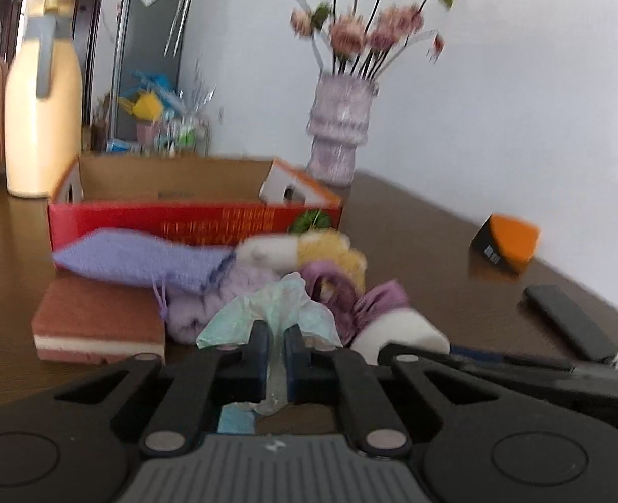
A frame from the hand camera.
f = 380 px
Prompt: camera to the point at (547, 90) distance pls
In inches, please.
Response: Approximately 21.8 inches.

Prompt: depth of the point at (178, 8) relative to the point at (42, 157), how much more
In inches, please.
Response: Approximately 79.7 inches.

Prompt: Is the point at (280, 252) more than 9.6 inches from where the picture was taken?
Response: Yes.

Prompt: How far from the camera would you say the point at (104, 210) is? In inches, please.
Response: Approximately 12.5 inches.

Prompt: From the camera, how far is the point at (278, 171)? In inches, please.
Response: Approximately 23.1 inches.

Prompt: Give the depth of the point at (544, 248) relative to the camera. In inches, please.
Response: Approximately 24.3 inches.

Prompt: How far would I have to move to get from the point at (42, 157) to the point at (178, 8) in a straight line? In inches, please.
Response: Approximately 110.2 inches.

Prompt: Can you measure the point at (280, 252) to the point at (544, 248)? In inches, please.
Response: Approximately 21.3 inches.

